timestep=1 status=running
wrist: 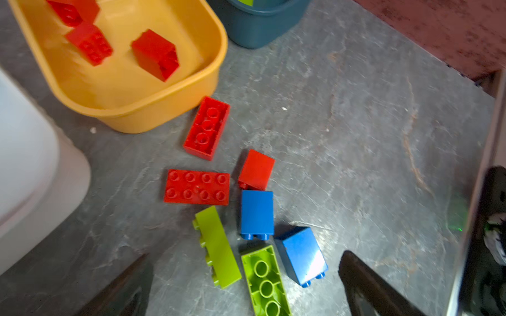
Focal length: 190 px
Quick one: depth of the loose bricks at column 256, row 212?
18.3 centimeters
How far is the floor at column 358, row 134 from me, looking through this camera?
26.8 centimeters
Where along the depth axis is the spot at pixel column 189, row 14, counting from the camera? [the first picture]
23.5 centimeters
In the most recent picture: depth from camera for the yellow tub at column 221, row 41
19.2 centimeters
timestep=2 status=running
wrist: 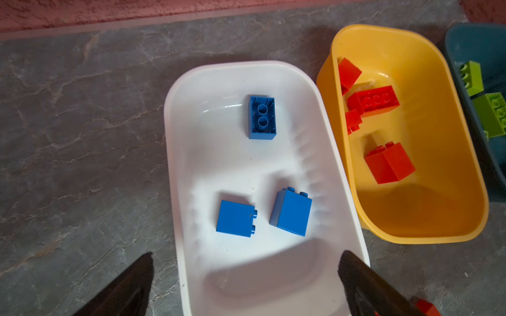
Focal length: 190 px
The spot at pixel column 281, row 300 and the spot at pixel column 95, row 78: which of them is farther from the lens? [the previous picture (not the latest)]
the spot at pixel column 95, row 78
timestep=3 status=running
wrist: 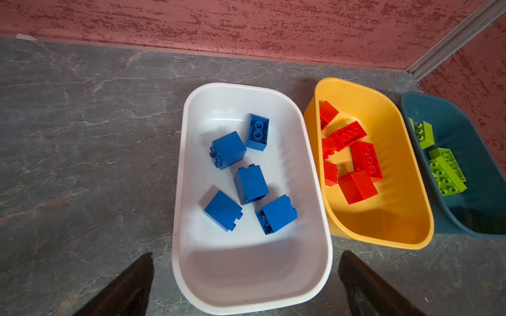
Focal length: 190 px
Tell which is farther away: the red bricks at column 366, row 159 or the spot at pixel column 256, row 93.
the red bricks at column 366, row 159
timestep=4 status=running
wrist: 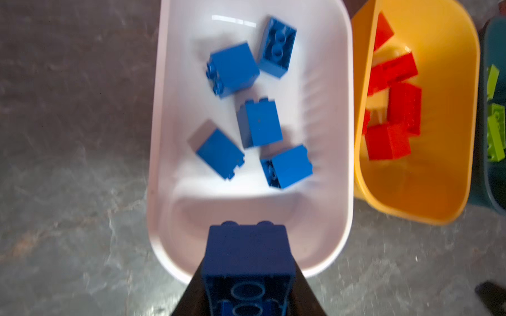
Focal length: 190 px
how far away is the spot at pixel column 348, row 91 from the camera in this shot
17.3 centimeters
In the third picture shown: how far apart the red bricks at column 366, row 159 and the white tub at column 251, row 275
25.4 centimeters
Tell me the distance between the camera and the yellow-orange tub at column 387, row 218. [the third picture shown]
30.5 centimeters
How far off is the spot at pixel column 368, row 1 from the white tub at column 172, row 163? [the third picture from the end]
44.6 centimeters
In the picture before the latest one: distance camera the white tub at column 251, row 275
23.3 centimeters
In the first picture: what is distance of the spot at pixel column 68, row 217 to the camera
18.1 centimeters
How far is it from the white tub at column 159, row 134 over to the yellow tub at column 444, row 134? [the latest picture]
32.7 centimeters
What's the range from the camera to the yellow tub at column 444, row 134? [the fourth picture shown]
24.5 centimeters
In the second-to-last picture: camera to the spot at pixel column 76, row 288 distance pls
18.8 centimeters
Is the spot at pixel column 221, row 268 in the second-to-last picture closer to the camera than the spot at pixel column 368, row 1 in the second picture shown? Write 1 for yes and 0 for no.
1
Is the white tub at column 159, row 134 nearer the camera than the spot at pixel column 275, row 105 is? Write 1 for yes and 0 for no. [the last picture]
1
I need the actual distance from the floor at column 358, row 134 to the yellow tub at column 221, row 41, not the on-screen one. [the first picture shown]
21.1 centimeters
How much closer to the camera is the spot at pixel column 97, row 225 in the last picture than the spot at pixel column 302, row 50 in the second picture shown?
13.8 centimeters
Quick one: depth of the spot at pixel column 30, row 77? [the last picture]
15.3 centimeters
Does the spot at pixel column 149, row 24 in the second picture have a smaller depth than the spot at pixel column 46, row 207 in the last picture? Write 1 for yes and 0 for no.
0
